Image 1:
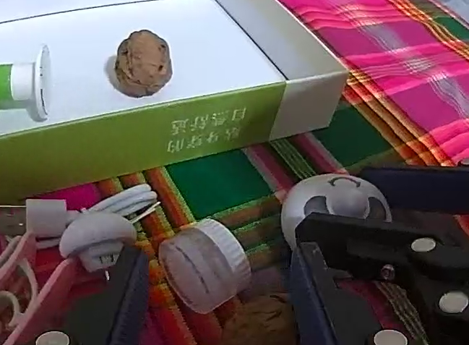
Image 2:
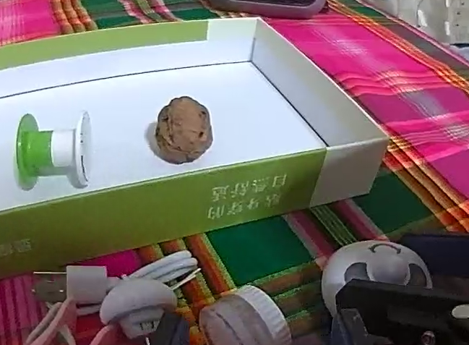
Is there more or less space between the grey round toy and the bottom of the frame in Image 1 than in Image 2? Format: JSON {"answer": "more"}
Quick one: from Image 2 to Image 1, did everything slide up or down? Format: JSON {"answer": "up"}
